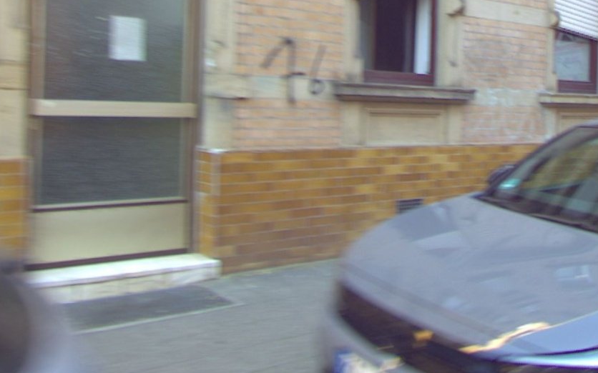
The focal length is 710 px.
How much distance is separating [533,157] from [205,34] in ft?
9.33

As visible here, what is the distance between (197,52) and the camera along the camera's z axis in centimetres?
546

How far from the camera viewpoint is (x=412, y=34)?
7369mm

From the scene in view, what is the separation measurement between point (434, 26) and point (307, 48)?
1.67 m

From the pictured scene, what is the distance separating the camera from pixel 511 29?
720cm

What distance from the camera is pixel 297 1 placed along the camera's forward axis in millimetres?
5766

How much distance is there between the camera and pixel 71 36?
5.07m

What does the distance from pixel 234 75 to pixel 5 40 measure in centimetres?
157

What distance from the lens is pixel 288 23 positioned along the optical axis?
575cm

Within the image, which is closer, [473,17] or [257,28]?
[257,28]

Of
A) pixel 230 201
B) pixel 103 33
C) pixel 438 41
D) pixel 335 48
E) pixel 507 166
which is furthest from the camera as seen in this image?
pixel 438 41

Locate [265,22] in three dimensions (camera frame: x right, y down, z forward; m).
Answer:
(-0.26, -1.26, 5.63)

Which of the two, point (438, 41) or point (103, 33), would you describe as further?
point (438, 41)

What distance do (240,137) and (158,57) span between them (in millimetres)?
851

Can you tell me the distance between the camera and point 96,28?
5.13 metres

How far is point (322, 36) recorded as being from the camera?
19.5ft

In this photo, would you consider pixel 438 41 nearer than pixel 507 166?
No

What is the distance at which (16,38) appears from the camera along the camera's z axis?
470 cm

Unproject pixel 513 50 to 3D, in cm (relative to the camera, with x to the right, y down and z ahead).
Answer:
(229, -138, 726)

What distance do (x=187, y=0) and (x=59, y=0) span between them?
37.0 inches

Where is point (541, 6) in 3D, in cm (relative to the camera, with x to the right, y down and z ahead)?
(267, -189, 741)

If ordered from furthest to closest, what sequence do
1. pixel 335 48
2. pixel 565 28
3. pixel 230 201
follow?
pixel 565 28 → pixel 335 48 → pixel 230 201

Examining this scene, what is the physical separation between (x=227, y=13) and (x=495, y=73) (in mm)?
3121
